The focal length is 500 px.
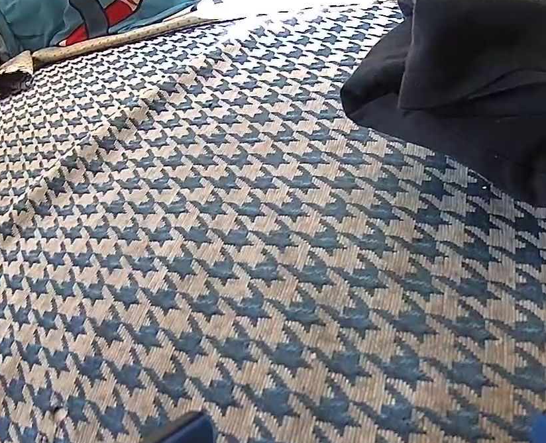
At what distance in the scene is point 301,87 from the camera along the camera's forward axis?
0.36 meters

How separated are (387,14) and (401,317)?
0.32 meters

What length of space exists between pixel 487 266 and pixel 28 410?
0.24 m

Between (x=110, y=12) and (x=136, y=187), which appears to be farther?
(x=110, y=12)

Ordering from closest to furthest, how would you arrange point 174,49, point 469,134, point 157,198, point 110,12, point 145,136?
point 469,134 → point 157,198 → point 145,136 → point 174,49 → point 110,12

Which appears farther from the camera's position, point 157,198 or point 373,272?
point 157,198

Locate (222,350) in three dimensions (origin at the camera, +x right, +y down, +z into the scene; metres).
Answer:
(-0.023, 0.056, 0.213)

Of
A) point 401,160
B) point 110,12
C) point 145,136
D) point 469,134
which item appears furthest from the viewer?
point 110,12

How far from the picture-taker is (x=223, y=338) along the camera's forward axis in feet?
0.71

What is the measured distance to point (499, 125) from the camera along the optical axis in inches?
8.17

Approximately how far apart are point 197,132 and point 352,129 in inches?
4.46

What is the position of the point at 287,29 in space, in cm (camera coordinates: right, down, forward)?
(0.7, -18.0, 44.0)

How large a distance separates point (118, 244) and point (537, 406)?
0.24 metres

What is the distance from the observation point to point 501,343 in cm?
17.8

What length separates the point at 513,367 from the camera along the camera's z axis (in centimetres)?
16.9

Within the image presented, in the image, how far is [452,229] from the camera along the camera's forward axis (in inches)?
9.08

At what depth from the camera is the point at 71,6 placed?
1.915 ft

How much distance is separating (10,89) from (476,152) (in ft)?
1.89

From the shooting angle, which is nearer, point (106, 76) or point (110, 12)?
point (106, 76)

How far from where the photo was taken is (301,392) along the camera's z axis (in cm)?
18.7

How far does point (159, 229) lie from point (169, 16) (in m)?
0.35

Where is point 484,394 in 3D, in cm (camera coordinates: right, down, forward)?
(7.8, 6.4, 16.4)

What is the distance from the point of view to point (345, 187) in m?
0.27
